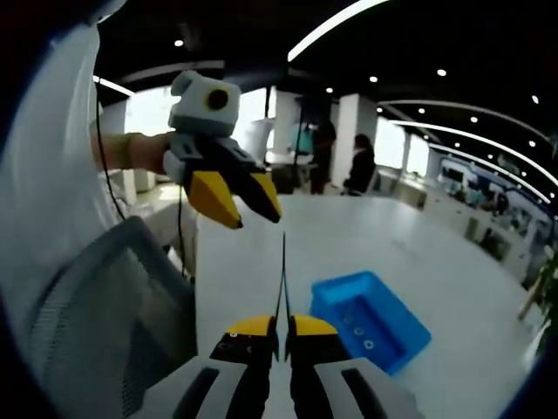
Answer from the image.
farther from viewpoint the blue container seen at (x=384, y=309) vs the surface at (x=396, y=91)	The surface at (x=396, y=91).
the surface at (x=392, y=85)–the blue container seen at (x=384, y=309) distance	372 cm.
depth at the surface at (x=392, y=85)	215 cm.
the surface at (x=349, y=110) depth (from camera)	305 cm.
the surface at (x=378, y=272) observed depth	37 cm.
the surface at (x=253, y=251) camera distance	41 cm.
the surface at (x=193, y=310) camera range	26 cm.
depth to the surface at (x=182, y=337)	20 cm.
